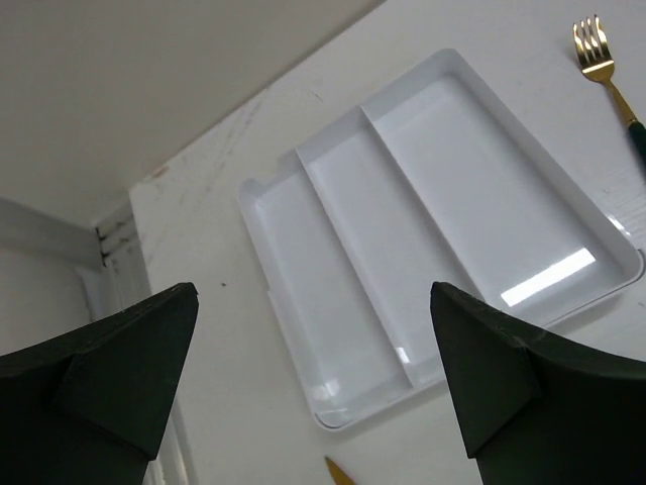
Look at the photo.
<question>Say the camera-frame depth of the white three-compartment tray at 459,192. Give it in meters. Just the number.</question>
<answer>0.365</answer>
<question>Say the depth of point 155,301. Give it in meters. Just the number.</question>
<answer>0.121</answer>
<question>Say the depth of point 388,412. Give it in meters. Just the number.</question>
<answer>0.335</answer>
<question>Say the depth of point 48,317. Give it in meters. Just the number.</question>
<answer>0.532</answer>
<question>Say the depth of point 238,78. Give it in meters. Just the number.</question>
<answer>0.481</answer>
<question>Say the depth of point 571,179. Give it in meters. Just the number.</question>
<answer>0.316</answer>
